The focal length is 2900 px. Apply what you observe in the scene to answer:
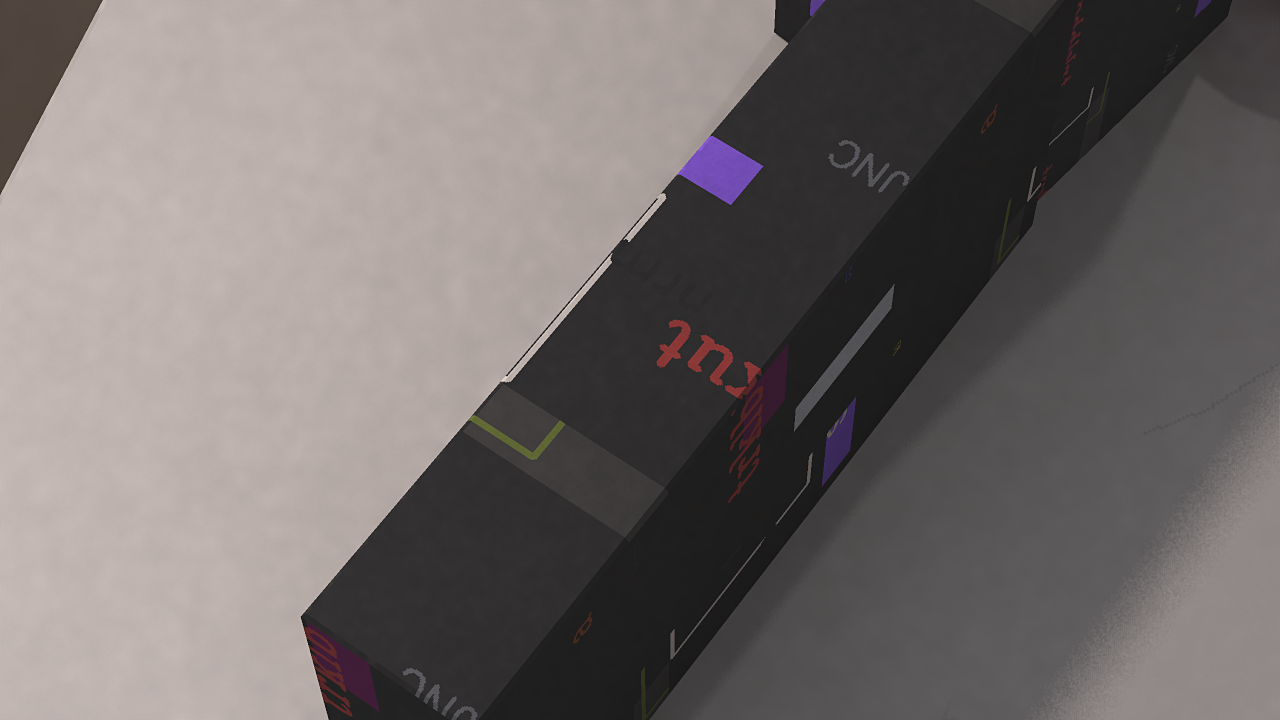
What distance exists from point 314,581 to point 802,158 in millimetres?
138

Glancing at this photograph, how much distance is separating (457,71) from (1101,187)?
144mm

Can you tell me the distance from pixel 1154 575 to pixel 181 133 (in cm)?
23.1

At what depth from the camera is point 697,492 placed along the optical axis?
508 mm

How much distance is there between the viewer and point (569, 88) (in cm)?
64.2

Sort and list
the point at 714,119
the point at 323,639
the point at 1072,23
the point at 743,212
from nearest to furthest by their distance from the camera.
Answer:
the point at 323,639
the point at 743,212
the point at 1072,23
the point at 714,119

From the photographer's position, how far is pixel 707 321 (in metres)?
0.508

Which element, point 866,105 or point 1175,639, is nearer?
point 866,105

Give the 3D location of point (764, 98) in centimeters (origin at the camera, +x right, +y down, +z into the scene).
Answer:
(2.3, -4.8, 53.1)

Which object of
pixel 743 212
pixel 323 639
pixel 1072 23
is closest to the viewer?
pixel 323 639

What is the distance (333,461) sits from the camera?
597mm

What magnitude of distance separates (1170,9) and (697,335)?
0.531ft

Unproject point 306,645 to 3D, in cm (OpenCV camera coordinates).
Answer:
(-6.6, 5.7, 57.7)

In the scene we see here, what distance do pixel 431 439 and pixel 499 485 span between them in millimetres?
108

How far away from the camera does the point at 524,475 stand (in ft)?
1.620

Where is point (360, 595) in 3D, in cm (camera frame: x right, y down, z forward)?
(-4.7, 3.9, 48.3)

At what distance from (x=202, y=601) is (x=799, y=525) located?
0.121 m

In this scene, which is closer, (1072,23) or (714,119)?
(1072,23)

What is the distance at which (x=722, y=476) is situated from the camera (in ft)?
1.696

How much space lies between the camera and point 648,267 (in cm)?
51.4

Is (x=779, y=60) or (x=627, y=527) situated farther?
(x=779, y=60)

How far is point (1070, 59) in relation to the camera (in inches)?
22.87

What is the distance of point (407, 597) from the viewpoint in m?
0.483
